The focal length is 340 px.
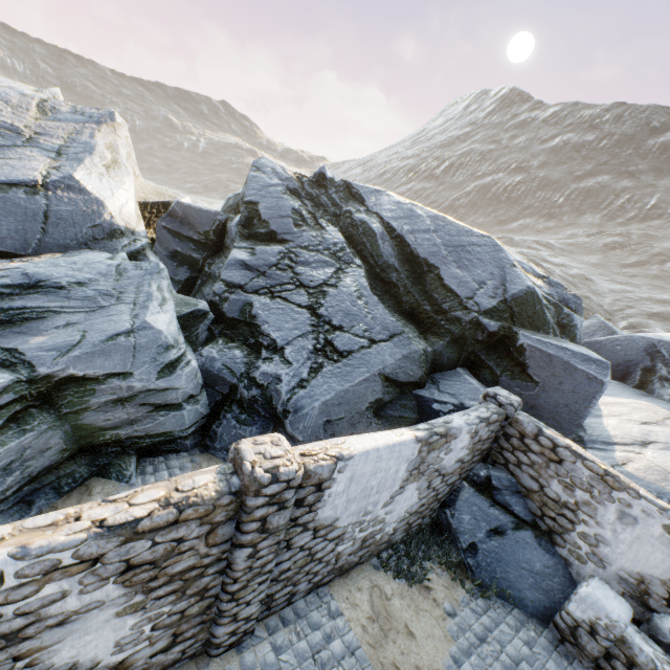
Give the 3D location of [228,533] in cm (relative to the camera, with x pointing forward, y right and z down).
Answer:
(382, -121, 226)

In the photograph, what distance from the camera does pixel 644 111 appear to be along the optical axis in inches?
2680

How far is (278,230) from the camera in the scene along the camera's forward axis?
11.1m

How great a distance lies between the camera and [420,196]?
250 ft

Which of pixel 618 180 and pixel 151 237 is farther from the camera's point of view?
pixel 618 180

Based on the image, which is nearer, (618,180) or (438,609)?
(438,609)

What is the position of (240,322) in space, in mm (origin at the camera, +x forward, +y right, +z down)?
(8891, -2514, -320)

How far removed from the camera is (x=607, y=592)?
5.96 m

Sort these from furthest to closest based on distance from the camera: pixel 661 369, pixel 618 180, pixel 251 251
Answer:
pixel 618 180 → pixel 661 369 → pixel 251 251

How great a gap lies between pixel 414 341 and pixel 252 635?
21.6 ft

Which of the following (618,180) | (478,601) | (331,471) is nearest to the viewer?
(331,471)

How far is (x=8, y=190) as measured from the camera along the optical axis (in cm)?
838

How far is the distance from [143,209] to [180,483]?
13.5m

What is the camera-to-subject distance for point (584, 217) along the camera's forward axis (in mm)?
60031

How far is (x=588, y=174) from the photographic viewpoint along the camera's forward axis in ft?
214

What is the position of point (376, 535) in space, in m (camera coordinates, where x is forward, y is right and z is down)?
(6.27, 0.77, 3.75)

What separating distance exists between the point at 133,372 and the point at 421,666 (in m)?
6.93

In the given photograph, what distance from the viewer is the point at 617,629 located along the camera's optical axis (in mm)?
5516

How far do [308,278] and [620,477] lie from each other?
8246 millimetres

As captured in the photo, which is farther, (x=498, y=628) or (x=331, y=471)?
(x=498, y=628)

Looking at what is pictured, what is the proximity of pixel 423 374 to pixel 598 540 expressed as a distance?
4.71 metres

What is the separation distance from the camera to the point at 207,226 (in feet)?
42.7

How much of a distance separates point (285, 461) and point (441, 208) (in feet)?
252
